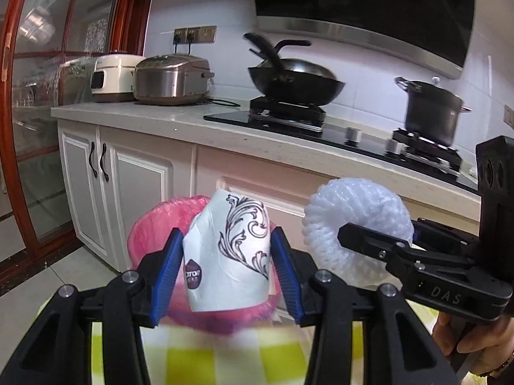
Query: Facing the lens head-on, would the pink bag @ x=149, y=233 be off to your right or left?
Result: right
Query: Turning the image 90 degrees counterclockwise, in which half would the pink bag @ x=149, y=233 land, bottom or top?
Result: bottom
